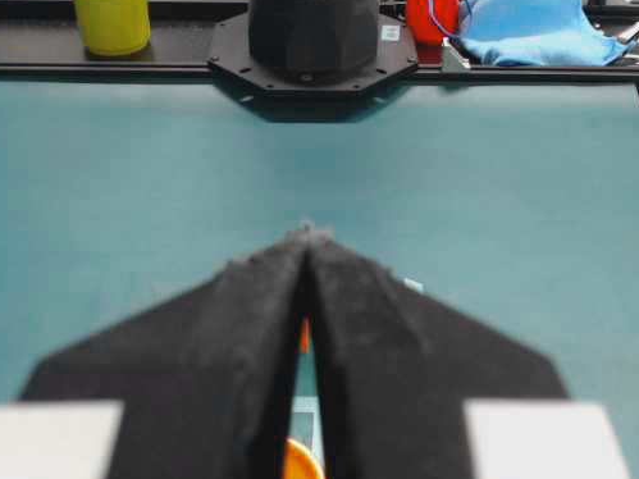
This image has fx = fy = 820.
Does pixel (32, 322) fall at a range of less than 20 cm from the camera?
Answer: no
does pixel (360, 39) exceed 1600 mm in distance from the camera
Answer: no
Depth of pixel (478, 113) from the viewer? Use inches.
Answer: around 29.6 in
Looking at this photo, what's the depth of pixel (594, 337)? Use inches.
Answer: around 19.5 in
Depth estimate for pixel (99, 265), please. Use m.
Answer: around 0.547 m
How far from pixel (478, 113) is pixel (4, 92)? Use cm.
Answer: around 45.1 cm
